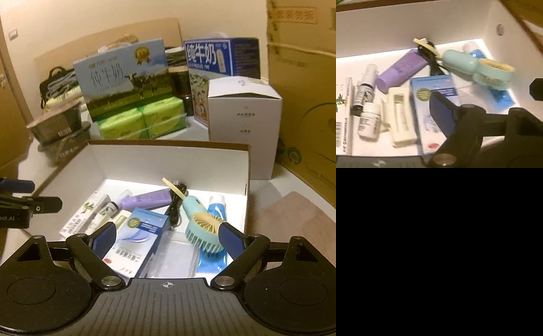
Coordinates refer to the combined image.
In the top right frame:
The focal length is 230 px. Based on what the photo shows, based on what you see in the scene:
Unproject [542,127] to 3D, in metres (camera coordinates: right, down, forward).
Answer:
(0.044, 0.019, 0.087)

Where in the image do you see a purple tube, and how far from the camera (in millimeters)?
(402, 69), 360 millimeters

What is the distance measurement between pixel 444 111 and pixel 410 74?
0.256 meters

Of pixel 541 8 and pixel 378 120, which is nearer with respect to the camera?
pixel 378 120

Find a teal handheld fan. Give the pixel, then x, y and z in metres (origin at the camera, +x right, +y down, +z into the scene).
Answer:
[478,64], at (0.062, -0.028, 0.350)

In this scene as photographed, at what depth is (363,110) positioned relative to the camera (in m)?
0.297

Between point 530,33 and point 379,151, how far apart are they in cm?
27.8

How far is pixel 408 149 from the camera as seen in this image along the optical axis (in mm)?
308

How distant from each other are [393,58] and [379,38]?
0.046m

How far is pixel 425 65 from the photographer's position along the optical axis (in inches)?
15.65

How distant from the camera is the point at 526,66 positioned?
0.344 meters

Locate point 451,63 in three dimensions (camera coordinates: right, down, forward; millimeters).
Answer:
(22, -34, 385)

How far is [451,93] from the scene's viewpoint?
12.84 inches

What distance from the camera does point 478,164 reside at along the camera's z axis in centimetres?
6.6

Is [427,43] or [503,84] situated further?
[427,43]

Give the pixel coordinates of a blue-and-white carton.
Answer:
(424, 113)

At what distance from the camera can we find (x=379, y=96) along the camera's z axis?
13.54 inches

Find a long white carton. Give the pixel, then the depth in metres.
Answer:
[337, 117], 0.286 metres

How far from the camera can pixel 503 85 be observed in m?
0.341

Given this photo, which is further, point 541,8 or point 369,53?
point 541,8

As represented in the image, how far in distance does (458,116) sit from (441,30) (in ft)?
1.049
